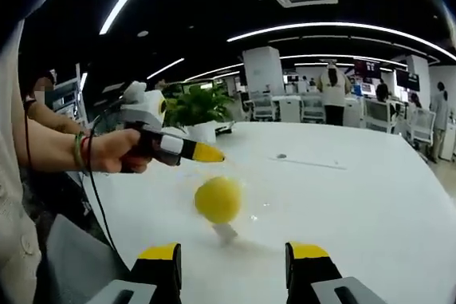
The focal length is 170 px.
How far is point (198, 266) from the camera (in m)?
0.267
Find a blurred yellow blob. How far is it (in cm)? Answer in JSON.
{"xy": [218, 199], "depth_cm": 26.1}
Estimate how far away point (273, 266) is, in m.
0.246
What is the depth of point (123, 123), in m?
0.214
